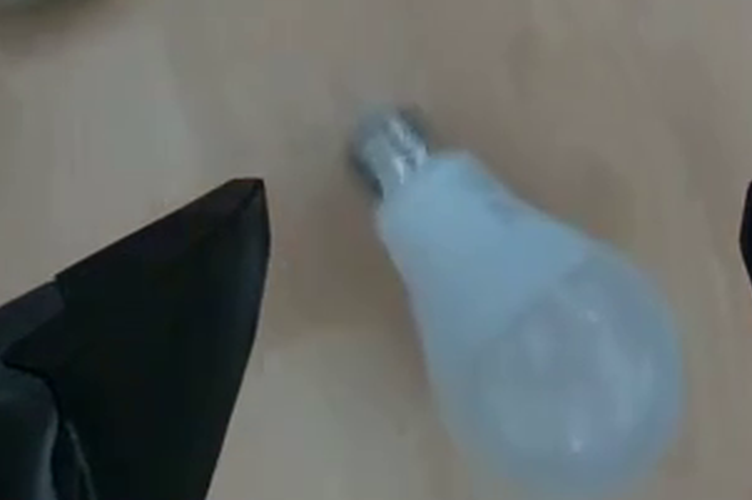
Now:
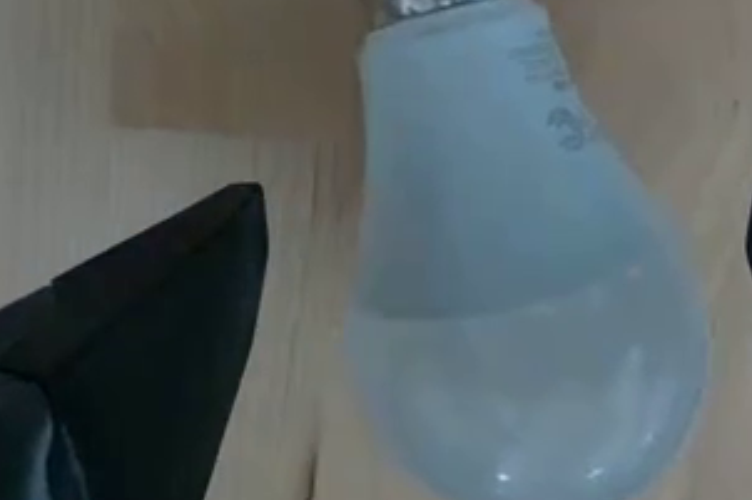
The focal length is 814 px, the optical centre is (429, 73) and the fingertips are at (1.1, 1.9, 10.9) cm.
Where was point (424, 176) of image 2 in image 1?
[436, 272]
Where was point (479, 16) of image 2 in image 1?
[425, 171]
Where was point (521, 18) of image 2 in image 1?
[451, 161]
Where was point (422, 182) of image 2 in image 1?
[437, 276]
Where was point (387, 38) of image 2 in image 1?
[384, 209]
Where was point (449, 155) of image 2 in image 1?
[436, 258]
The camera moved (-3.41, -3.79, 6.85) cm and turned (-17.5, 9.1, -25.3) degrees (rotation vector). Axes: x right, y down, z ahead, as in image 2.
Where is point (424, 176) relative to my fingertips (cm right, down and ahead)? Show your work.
Same point in image 1: (436, 272)
Lens distortion: small
Without the rotation = (436, 272) rotated by (17.5, -9.1, 25.3) degrees = (279, -16)
Disparity in y = -16 - 176 = -192 px
Pixels from centre = -16 - 73 = -89 px
Depth = (focal length · move down - pixels from centre · move ahead) / disparity = (814 · (-3.79) - (-89) · 6.85) / (-192) = (-3085.06 - (-609.65)) / (-192) = -2475.41 / (-192) = 12.9 cm
Right of the camera = (x - centre x) · depth / focal length = (424 - 429) · 12.9 / 814 = -0.1 cm
Down from the camera = (y - centre y) · depth / focal length = (176 - 73) · 12.9 / 814 = 1.6 cm
Offset = (right, down, depth) - fingertips = (-0.1, 1.6, 12.9) - (1.1, 1.9, 10.9) = (-1.2, -0.3, 2.0) cm
Would the fingertips close on that exact spot? no
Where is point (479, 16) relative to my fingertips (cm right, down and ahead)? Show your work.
Same point in image 1: (425, 171)
Lens distortion: small
Without the rotation = (425, 171) rotated by (17.5, -9.1, 25.3) degrees = (310, -113)
Disparity in x = 310 - 479 = -169 px
Pixels from centre = 310 - 429 = -119 px
Depth = (focal length · move right - pixels from centre · move ahead) / disparity = (814 · (-3.41) - (-119) · 6.85) / (-169) = (-2775.74 - (-815.15)) / (-169) = -1960.59 / (-169) = 11.6 cm
Right of the camera = (x - centre x) · depth / focal length = (479 - 429) · 11.6 / 814 = 0.7 cm
Down from the camera = (y - centre y) · depth / focal length = (16 - 73) · 11.6 / 814 = -0.8 cm
Offset = (right, down, depth) - fingertips = (0.7, -0.8, 11.6) - (1.1, 1.9, 10.9) = (-0.4, -2.7, 0.7) cm
Would the fingertips close on that exact spot? no
